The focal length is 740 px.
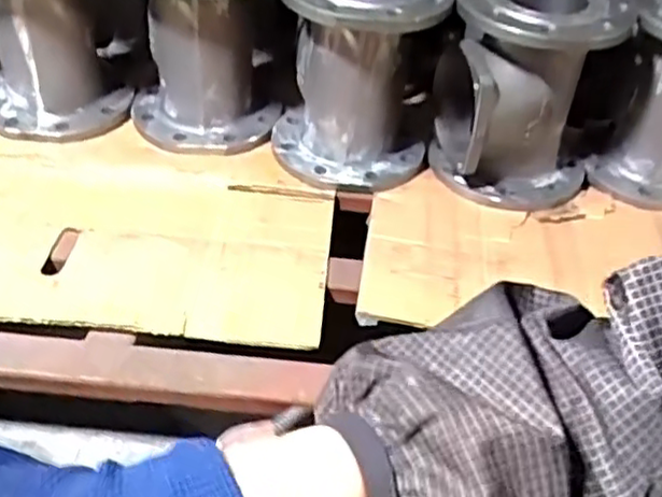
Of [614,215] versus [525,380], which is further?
[614,215]

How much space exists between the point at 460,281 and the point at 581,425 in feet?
1.958

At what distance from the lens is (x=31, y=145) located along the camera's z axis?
1.012 m

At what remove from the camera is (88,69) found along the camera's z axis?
1.059 meters

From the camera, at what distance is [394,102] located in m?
1.118

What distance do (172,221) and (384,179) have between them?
304 mm

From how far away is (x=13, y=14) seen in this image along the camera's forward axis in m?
0.937

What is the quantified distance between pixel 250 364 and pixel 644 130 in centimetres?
63.4

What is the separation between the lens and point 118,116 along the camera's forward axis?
42.42 inches

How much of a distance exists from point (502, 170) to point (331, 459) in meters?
0.821

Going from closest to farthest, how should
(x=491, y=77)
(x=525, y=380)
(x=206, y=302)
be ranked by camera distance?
(x=525, y=380), (x=206, y=302), (x=491, y=77)

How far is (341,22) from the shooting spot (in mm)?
863

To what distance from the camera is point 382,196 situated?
1007 mm

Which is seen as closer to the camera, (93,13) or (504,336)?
(504,336)

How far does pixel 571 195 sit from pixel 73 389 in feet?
2.281

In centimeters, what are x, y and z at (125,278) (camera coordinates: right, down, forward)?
(-23.4, 3.4, 84.3)

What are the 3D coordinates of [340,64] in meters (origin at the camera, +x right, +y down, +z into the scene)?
(0.013, -0.246, 0.981)

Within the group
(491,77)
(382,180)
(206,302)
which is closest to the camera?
(206,302)

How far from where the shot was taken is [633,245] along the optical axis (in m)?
0.965

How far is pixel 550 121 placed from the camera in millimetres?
924

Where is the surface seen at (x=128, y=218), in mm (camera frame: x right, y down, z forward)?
(-252, -37, 920)

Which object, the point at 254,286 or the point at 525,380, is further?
the point at 254,286

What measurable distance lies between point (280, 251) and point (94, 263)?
0.218 meters
